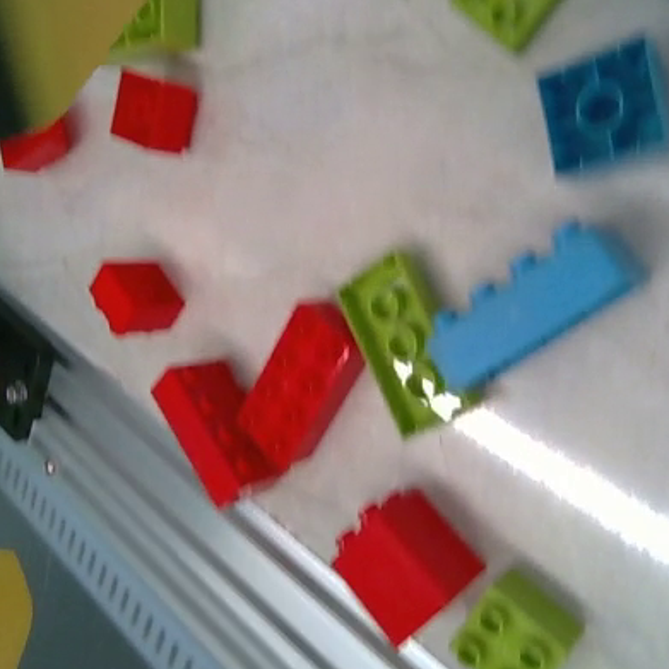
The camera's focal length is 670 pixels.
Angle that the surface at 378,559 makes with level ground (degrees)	1
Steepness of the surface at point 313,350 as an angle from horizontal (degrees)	1
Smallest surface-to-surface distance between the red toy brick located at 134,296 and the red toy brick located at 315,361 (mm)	67
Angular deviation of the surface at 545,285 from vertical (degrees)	89
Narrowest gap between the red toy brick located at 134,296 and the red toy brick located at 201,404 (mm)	31
